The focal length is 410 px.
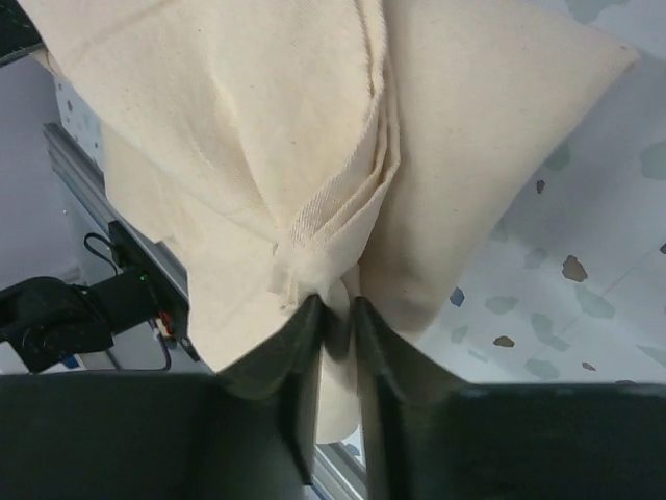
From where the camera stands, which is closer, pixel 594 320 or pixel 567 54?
pixel 567 54

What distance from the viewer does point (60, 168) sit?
586 millimetres

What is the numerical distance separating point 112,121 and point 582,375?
235 mm

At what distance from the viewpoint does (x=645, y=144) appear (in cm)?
12.7

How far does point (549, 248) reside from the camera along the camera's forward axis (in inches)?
6.29

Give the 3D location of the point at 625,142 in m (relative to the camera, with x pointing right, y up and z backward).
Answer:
(0.092, 0.037, -0.130)

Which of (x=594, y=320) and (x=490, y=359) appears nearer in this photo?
(x=594, y=320)

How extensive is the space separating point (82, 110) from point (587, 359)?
52.7cm

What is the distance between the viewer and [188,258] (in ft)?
0.874

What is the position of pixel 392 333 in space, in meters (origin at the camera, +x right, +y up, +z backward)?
(0.013, -0.020, -0.105)

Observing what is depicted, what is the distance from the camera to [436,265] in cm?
15.6

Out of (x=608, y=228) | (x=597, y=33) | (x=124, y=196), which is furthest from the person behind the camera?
(x=124, y=196)

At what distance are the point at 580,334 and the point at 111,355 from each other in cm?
89.1

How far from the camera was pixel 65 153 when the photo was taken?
1.789 feet

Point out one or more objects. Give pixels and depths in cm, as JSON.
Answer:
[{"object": "wrap", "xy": [323, 234], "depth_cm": 13.2}]

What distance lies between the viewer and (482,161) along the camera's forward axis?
0.140 metres

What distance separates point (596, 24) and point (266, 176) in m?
0.123

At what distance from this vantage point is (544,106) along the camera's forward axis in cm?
13.0
